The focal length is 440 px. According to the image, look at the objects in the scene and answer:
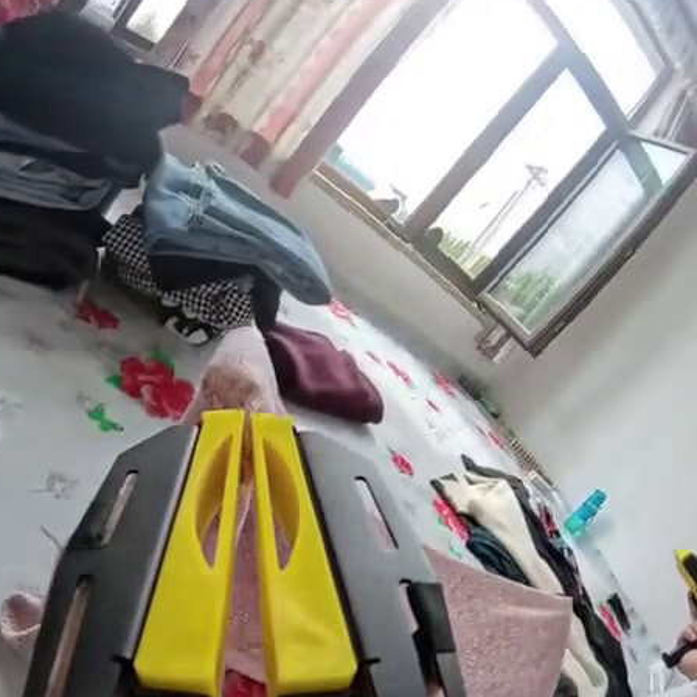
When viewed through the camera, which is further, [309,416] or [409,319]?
[409,319]

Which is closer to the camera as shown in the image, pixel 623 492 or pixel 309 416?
pixel 309 416

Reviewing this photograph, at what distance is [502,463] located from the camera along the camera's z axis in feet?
7.39

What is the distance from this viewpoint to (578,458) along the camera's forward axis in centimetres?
260.7

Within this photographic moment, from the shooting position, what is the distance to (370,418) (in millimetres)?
1260

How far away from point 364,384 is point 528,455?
1849 mm

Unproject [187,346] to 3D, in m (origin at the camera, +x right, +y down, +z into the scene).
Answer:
(-0.364, -0.010, 0.948)

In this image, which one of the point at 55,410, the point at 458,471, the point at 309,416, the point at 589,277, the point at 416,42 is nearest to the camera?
the point at 55,410

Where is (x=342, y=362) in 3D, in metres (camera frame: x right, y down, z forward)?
(-0.017, 0.038, 1.269)

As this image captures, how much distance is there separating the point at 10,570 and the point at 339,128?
2.32 m

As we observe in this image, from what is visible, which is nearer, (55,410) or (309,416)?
(55,410)

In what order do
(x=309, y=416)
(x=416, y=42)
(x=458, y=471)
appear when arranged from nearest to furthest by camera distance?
1. (x=309, y=416)
2. (x=458, y=471)
3. (x=416, y=42)

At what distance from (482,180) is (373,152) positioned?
0.81 m

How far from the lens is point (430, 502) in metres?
1.21

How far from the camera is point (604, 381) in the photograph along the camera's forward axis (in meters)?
2.69

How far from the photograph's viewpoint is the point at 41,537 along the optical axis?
37.4 centimetres

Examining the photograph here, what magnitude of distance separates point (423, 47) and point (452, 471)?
89.97 inches

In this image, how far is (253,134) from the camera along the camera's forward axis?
2.07 m

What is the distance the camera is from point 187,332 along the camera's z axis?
3.131 ft

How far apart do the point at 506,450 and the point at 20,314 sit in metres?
2.60

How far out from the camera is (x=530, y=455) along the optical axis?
8.674ft

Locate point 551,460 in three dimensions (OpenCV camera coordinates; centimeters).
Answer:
(138.4, 68.9, 274.0)

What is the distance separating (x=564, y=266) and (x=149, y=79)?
299.4cm
